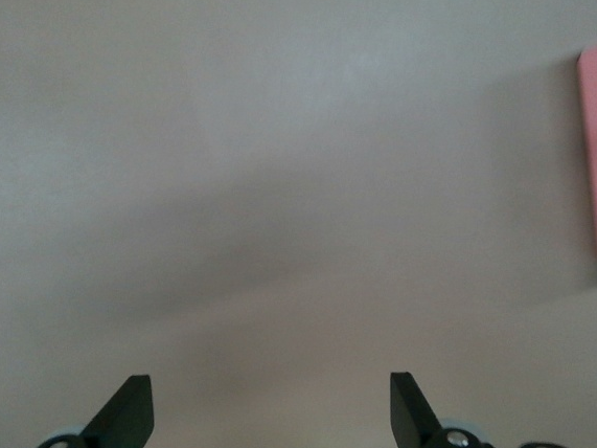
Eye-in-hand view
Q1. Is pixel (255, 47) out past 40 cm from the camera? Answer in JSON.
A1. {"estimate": true}

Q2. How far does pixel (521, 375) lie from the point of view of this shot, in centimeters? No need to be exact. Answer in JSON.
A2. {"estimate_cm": 63}

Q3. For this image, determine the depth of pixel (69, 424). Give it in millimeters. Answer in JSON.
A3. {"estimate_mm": 637}

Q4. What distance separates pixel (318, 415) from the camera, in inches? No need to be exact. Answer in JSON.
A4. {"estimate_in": 25}

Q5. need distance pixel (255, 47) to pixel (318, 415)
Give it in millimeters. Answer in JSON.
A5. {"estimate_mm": 549}

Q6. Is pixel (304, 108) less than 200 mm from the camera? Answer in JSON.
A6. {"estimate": false}

